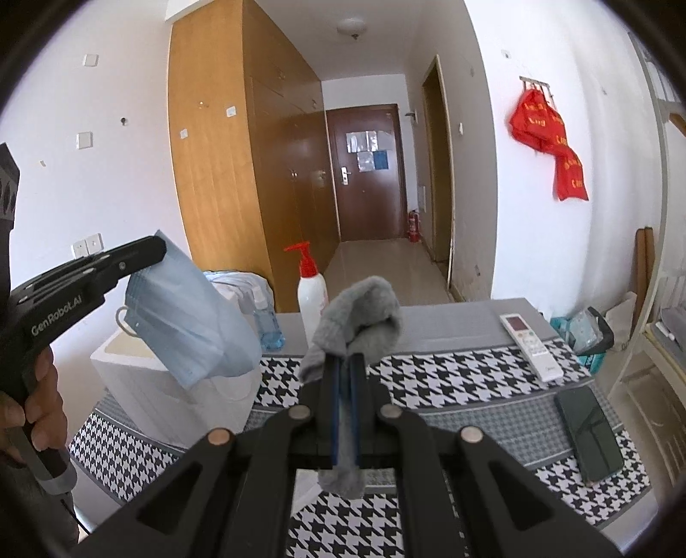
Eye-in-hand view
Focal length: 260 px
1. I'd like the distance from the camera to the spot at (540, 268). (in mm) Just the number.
1180
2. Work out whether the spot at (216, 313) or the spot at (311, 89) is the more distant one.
spot at (311, 89)
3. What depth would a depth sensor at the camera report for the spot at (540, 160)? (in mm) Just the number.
934
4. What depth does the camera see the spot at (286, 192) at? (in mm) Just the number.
1774
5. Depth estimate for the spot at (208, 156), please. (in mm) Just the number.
1244
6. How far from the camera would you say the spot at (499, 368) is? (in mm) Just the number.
357
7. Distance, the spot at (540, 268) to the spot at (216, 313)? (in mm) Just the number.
1576
